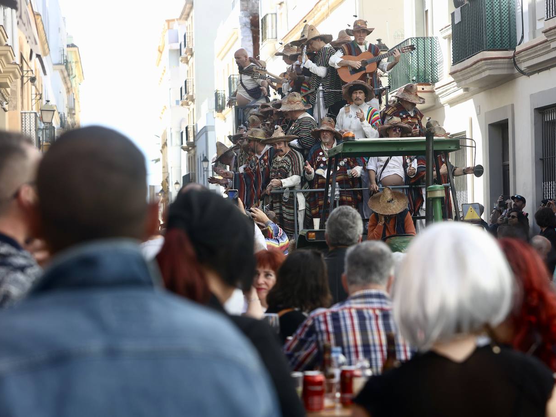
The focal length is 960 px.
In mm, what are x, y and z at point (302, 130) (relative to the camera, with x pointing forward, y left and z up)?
(14036, -358, 1138)

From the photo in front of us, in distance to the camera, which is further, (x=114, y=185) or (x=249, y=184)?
(x=249, y=184)

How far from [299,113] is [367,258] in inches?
400

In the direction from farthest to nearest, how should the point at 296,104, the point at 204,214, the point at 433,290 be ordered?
1. the point at 296,104
2. the point at 204,214
3. the point at 433,290

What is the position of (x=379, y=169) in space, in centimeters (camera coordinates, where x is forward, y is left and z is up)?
(1248, -132, 50)

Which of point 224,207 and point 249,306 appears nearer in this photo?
point 224,207

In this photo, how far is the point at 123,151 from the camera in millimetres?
1854

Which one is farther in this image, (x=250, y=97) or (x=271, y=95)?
(x=271, y=95)

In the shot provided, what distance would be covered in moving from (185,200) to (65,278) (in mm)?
1495

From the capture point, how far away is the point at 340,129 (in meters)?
14.2

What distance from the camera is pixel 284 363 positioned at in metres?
2.99

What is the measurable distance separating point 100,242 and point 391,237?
26.9 feet

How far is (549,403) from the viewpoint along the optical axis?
280 centimetres

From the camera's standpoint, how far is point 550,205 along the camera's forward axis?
1400cm

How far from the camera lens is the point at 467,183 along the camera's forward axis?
2206cm

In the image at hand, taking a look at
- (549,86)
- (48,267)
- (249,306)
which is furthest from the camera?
(549,86)

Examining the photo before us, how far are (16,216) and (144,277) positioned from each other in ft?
5.59

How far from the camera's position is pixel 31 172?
335 cm

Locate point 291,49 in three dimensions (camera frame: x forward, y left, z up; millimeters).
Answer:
(15897, -218, 2619)

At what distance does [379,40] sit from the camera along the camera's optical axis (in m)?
16.1

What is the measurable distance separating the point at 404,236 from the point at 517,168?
10.1 m

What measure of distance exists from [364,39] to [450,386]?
42.0 ft

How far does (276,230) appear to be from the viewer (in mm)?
10907
